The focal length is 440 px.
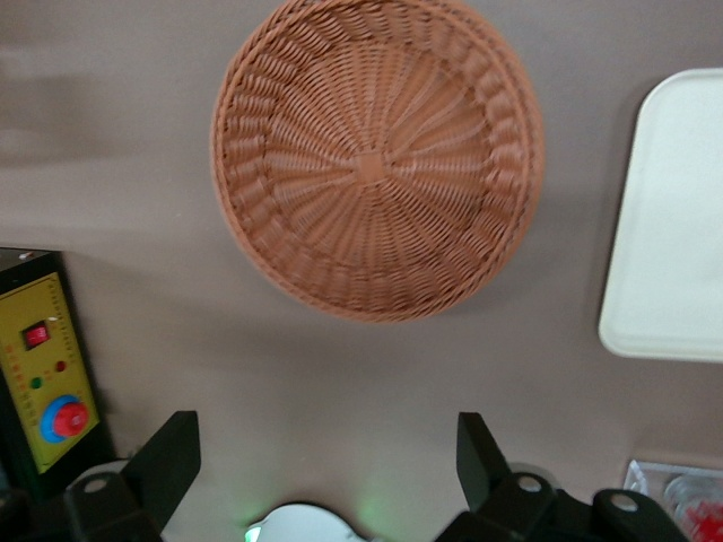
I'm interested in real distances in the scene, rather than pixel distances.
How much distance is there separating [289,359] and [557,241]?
332 millimetres

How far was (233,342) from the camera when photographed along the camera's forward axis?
21.45 inches

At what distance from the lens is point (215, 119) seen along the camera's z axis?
383 millimetres

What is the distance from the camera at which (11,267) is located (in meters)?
0.479

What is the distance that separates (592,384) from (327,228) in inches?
13.15

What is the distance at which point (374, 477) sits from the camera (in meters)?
0.584

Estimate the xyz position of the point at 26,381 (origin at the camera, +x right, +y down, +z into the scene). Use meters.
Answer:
(-0.389, 0.120, 0.500)

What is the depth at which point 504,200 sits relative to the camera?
1.272ft

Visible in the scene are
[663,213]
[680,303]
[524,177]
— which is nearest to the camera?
[524,177]

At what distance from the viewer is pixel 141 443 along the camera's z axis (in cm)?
64.2

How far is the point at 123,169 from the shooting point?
1.589 feet

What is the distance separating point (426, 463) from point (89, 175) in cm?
53.2

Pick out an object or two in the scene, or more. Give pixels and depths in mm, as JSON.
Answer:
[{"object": "control box", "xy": [45, 378], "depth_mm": 525}]

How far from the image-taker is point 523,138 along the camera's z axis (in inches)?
13.64

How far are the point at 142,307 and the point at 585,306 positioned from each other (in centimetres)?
51.6

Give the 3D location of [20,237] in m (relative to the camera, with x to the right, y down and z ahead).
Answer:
(-0.429, -0.049, 0.543)

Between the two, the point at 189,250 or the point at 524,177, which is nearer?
the point at 524,177

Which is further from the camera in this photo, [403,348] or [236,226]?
[403,348]
